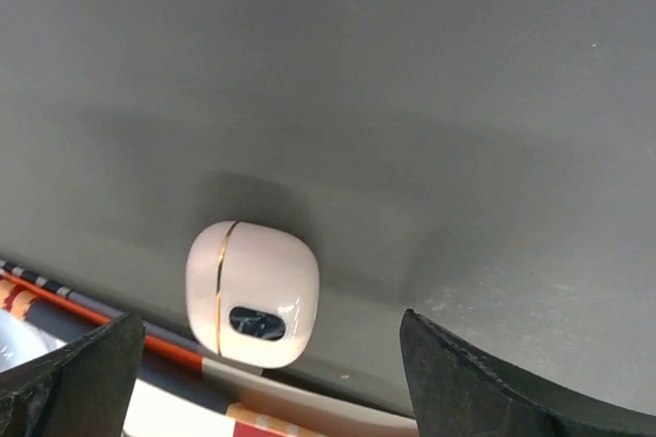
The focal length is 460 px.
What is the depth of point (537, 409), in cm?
7.4
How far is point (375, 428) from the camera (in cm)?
18.3
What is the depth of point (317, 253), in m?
0.156
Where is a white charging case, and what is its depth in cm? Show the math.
Pixel: (251, 274)
Edges: (185, 277), (316, 310)
Apparent size = √((316 - 185)² + (310 - 277)²) = 135 px
Physical size ≈ 4.4 cm
Distance from the camera = focal length × physical size / apparent size = 460 × 4.4 / 135 = 15.0 cm
